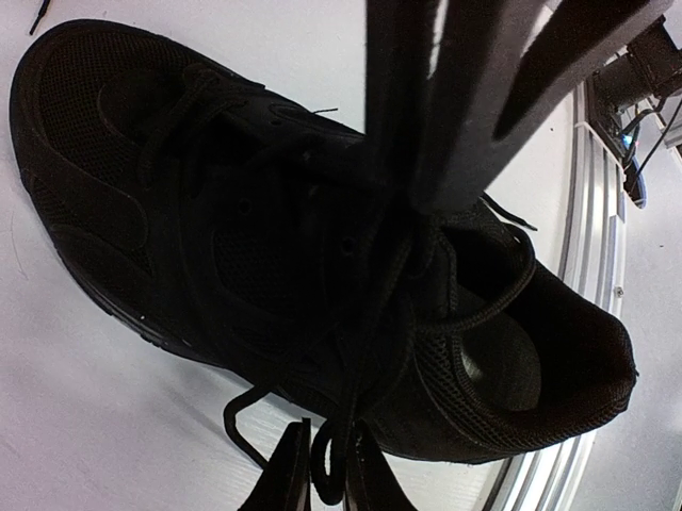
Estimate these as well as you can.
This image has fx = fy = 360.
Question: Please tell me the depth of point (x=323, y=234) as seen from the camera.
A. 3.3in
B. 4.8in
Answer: A

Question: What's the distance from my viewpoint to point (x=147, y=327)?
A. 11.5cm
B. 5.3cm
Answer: A

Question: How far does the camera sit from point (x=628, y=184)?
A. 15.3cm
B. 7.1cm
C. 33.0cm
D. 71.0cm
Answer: C

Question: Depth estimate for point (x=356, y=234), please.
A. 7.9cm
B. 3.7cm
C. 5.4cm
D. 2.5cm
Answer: A

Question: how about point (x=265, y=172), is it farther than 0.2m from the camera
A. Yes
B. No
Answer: B

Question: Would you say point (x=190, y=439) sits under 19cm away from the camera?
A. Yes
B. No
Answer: A

